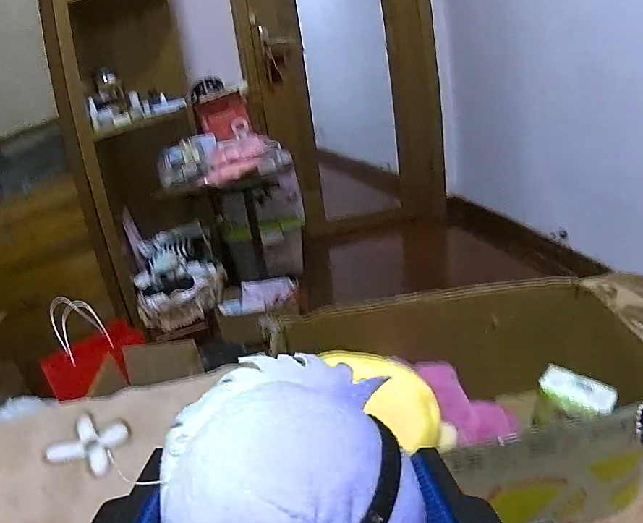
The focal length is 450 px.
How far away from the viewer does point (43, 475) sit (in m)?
0.323

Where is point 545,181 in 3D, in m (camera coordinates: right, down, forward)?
(0.885, -0.347, 1.604)

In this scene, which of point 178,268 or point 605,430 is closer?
point 605,430

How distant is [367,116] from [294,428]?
2.105 meters

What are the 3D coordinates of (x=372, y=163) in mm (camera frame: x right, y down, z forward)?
(247, -482, 2146)

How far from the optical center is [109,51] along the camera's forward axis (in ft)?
4.120

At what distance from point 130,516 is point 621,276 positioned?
0.723 meters

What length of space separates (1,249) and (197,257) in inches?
26.16

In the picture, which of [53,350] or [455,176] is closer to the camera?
[53,350]

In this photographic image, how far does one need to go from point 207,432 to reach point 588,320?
1.043 ft

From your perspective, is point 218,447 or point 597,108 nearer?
point 218,447

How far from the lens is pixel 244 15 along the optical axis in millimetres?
1674

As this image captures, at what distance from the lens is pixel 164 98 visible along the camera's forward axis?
137.2 cm

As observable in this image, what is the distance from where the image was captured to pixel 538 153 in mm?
1602

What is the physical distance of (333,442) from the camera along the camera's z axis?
0.289ft

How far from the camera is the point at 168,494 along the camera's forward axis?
8.3 cm

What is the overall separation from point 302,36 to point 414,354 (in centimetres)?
187.3

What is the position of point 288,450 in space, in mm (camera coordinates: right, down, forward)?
(-7, 38, 84)

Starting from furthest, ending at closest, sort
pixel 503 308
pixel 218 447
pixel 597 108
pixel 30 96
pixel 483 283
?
1. pixel 483 283
2. pixel 597 108
3. pixel 30 96
4. pixel 503 308
5. pixel 218 447

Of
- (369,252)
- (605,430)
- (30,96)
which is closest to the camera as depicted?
(605,430)

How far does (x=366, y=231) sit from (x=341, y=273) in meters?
0.478

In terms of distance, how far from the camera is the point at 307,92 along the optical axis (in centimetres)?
188.5

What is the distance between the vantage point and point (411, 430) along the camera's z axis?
223 mm
